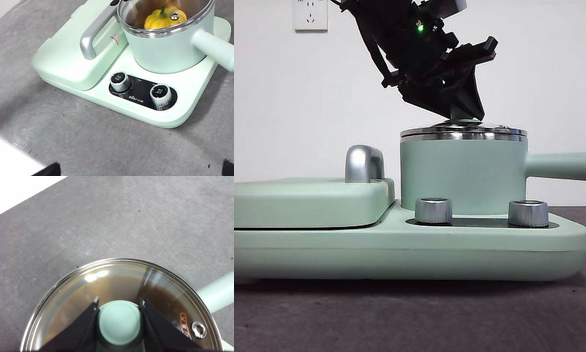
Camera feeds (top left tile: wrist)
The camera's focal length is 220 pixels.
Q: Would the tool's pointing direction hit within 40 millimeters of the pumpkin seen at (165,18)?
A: No
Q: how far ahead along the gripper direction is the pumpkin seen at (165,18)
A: 32.1 centimeters
